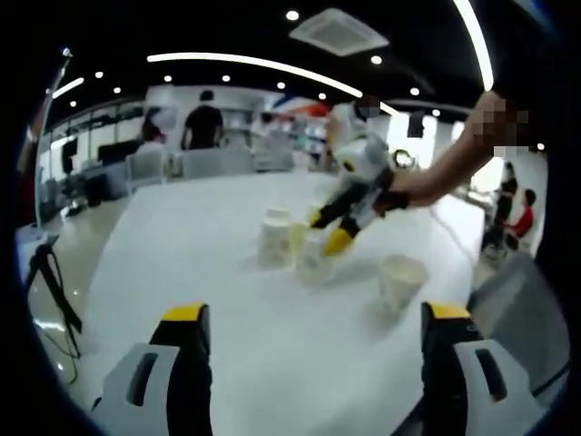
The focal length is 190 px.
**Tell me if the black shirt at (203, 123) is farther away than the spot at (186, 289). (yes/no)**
Yes

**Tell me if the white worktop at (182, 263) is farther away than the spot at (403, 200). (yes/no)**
Yes

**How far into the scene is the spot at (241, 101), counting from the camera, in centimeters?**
About 398.5 cm

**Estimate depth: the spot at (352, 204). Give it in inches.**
About 13.4 in

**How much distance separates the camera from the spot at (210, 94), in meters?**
About 1.828 m

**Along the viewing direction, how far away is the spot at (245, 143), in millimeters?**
About 4533 mm

